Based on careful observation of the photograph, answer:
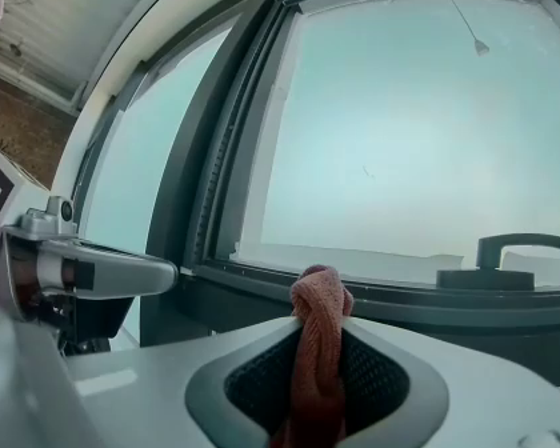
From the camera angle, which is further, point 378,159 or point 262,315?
point 378,159

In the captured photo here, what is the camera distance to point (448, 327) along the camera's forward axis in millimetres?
131

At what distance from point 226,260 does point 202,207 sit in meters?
0.09

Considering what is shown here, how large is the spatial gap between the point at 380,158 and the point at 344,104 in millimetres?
134

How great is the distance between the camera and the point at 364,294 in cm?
19.1

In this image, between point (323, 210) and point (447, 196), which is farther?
point (323, 210)

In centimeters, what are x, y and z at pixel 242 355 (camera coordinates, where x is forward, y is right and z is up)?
(6.6, -1.5, -4.7)

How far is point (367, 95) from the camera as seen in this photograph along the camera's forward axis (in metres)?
0.30

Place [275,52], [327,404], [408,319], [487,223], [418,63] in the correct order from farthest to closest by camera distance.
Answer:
[275,52]
[418,63]
[487,223]
[408,319]
[327,404]

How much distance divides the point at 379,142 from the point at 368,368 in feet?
1.01

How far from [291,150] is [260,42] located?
0.876 feet

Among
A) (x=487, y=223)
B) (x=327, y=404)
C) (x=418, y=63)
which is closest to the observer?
(x=327, y=404)

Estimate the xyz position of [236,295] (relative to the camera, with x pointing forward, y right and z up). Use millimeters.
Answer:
(269, -60, -96)

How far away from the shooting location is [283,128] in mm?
382

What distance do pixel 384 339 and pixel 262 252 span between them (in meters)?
0.29

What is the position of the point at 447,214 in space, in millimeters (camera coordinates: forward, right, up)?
(207, 217, 13)

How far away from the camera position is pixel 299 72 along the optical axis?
39.6 centimetres

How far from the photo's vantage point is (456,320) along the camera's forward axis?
0.13 meters

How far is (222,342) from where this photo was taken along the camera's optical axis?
0.246 feet

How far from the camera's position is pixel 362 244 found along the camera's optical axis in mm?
264

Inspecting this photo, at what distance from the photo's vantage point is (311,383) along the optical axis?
0.277ft

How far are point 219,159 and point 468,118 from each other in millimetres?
403

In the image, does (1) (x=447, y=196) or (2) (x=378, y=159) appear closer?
(1) (x=447, y=196)
